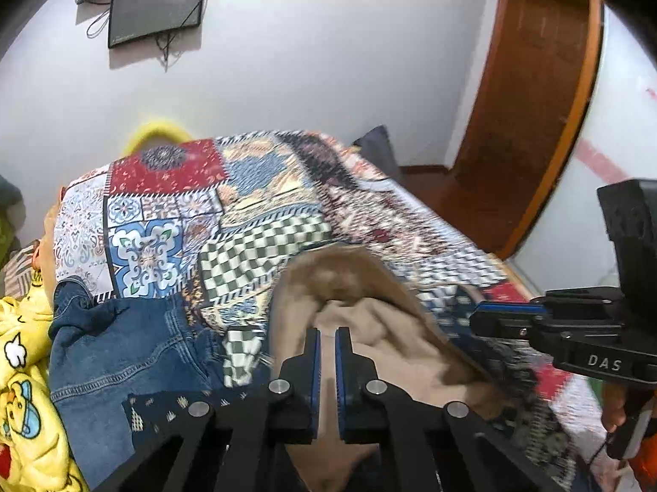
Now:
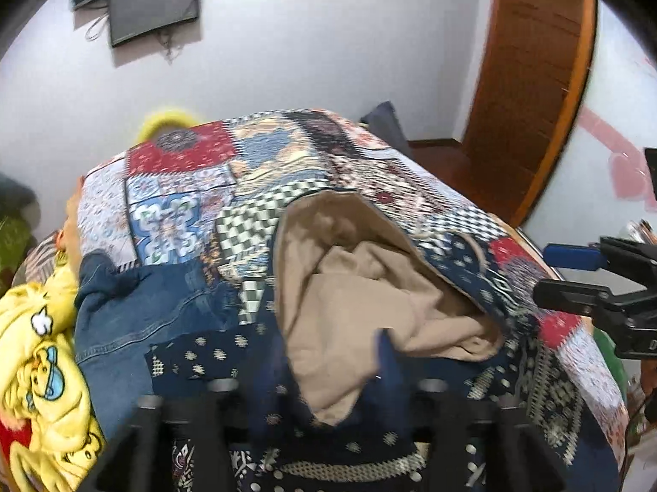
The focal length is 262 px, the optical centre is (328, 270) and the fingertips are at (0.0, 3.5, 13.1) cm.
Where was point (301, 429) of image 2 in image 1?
out of view
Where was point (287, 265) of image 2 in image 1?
[285, 328]
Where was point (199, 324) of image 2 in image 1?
[180, 374]
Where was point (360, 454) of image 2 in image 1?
out of view
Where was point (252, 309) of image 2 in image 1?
[238, 363]
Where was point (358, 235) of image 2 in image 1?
[359, 291]
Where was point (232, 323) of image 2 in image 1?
[216, 378]
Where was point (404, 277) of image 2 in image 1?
[409, 344]
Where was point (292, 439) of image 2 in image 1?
out of view
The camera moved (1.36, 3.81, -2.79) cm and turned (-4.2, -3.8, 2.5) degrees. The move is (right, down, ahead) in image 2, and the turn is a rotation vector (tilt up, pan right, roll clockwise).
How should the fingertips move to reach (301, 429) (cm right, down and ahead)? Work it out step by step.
Match in image 1: out of view, so can't triangulate
Depth ≈ 17.8 cm
Right of the camera ≈ -2.2 cm
Down from the camera ≈ 12.5 cm
Offset = (right, down, depth) − fingertips = (-2.2, 12.5, 17.8) − (0.0, 3.5, 13.1) = (-2.2, 9.0, 4.7) cm
Is that point where the fingertips would close? no
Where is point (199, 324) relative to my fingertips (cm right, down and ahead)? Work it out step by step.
Match in image 1: (180, 374)
Lens distortion: too large to triangulate
Depth ≈ 28.6 cm
Right of the camera ≈ -15.7 cm
Down from the camera ≈ 6.6 cm
Offset = (right, down, depth) − fingertips = (-15.7, 6.6, 28.6) − (0.0, 3.5, 13.1) = (-15.7, 3.1, 15.5) cm
Is that point where the fingertips would close? no
